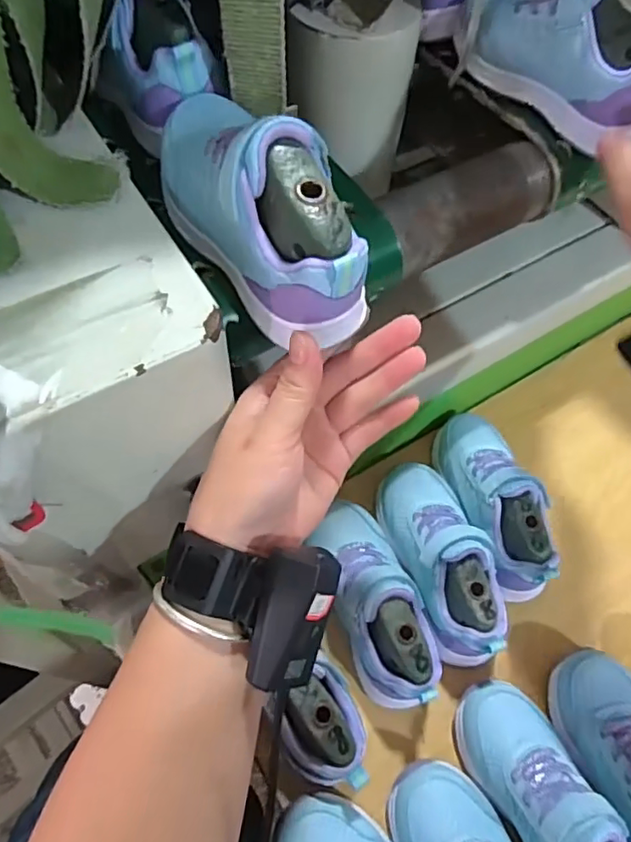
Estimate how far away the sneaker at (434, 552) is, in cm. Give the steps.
Edges: (400, 465), (490, 659)
Physical span parallel to the image plane ~ 17.8 cm
Span in pixels = sqrt((490 - 400)**2 + (659 - 465)**2) = 214 px
Focal length ~ 580 px
Distance from the camera = focal length * physical span / span in pixels = 580 * 17.8 / 214 = 48.2 cm
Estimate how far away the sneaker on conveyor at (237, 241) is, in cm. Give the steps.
Edges: (214, 94), (324, 350)
Physical span parallel to the image plane ~ 14.9 cm
Span in pixels = sqrt((324 - 214)**2 + (350 - 94)**2) = 279 px
Distance from the camera = focal length * physical span / span in pixels = 580 * 14.9 / 279 = 31.0 cm
